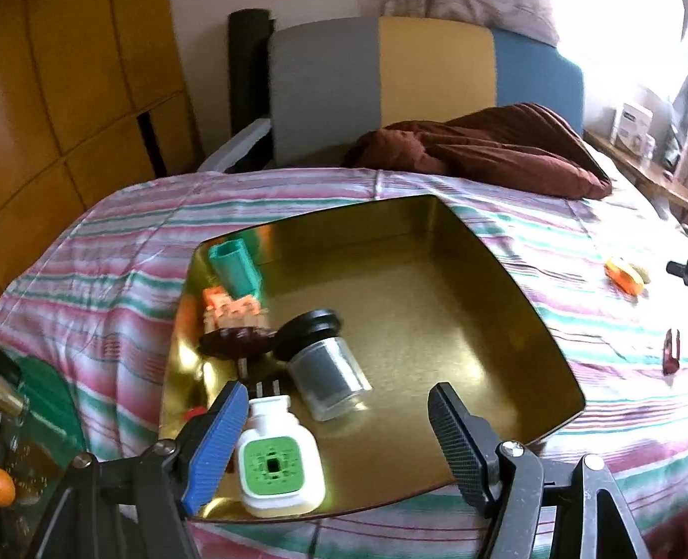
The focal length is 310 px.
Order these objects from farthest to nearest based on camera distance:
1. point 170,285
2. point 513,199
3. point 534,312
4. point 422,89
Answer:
point 422,89
point 513,199
point 170,285
point 534,312

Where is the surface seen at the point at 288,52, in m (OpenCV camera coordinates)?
(-0.182, -0.785, 0.829)

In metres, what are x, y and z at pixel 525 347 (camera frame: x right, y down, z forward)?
(0.149, 0.053, 0.216)

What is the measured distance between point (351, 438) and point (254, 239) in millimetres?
228

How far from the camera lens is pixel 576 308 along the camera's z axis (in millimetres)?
272

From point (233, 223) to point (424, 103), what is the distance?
77.6 cm

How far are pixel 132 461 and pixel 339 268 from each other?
285 mm

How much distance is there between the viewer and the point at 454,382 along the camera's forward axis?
0.740 feet

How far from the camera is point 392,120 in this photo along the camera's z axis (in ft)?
2.972

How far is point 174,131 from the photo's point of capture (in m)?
1.072

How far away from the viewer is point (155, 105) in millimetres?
920

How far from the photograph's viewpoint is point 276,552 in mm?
138

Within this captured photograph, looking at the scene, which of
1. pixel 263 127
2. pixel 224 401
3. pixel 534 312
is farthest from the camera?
pixel 263 127

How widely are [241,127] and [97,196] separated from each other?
59.9cm

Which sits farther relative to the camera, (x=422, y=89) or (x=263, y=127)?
(x=263, y=127)

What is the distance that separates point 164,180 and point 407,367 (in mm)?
708

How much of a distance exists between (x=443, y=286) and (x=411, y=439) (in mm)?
160

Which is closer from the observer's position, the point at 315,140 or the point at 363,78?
the point at 363,78

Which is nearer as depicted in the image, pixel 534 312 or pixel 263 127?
pixel 534 312

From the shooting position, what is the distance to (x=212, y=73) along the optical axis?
41.69 inches

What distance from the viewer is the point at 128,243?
0.428m

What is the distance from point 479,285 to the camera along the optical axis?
27.8cm

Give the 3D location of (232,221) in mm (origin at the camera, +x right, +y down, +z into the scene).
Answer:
(-164, -88, 430)
